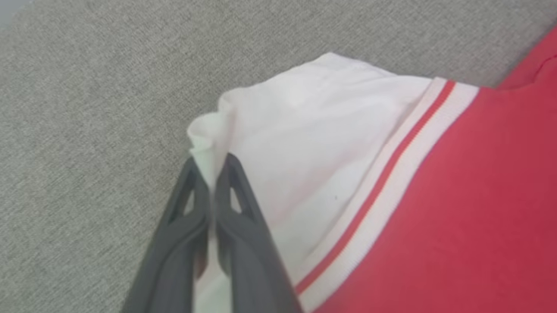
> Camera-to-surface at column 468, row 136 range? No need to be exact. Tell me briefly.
Somewhere near 7 in.
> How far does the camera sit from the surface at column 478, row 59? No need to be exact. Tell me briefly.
That's 8 in.
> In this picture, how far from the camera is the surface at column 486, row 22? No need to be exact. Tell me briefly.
I'd say 8 in.
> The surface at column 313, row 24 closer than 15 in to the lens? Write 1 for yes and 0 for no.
1
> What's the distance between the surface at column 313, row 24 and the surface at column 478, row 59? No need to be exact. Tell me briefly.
Somewhere around 3 in.
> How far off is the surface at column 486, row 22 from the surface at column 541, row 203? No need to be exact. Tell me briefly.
Somewhere around 4 in.
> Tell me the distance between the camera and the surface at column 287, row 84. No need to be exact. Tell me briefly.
Its depth is about 7 in.
